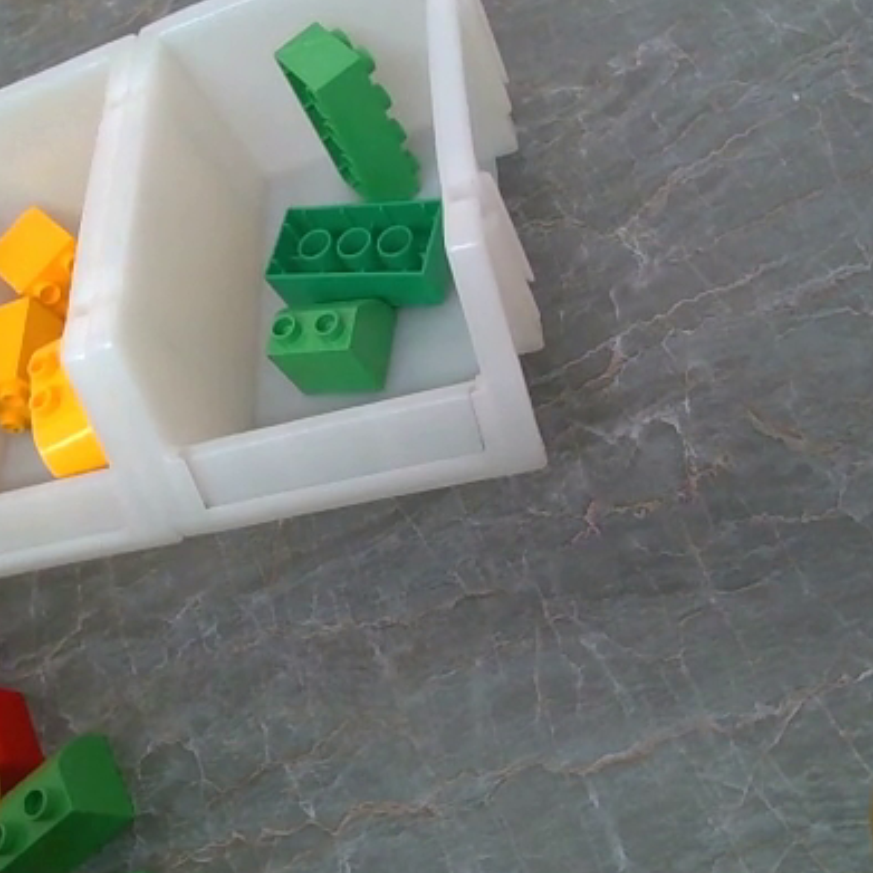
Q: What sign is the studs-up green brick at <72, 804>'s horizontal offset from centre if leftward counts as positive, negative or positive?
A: positive
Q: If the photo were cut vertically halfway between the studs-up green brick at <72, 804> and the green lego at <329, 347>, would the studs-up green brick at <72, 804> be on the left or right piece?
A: left
